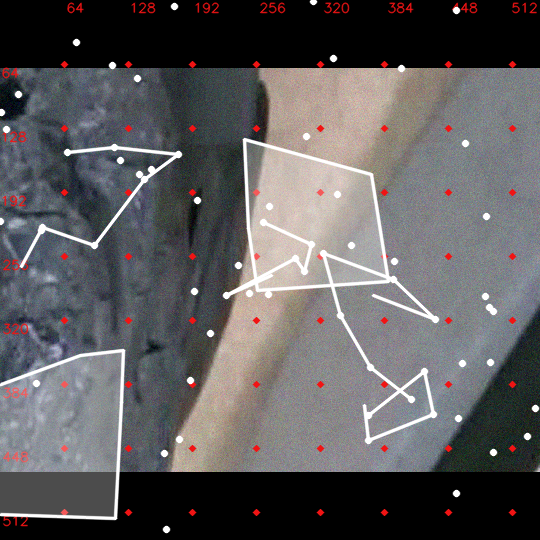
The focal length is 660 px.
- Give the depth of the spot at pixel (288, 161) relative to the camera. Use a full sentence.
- From the lens, the spot at pixel (288, 161) is about 23.3 inches away.
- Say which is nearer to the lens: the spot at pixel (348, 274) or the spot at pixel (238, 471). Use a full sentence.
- Of the spot at pixel (238, 471) and the spot at pixel (348, 274), the one nearer the lens is the spot at pixel (348, 274).
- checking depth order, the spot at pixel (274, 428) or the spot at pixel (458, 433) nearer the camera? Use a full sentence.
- From the camera's viewpoint, the closer of the spot at pixel (274, 428) and the spot at pixel (458, 433) is the spot at pixel (458, 433).
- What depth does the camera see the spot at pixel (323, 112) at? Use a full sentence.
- Relative to the camera, the spot at pixel (323, 112) sits at a depth of 22.5 inches.
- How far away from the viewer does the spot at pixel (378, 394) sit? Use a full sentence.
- The photo places the spot at pixel (378, 394) at a depth of 22.2 inches.
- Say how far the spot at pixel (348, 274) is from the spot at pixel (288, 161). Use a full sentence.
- The estimated distance from the spot at pixel (288, 161) to the spot at pixel (348, 274) is 4.1 inches.
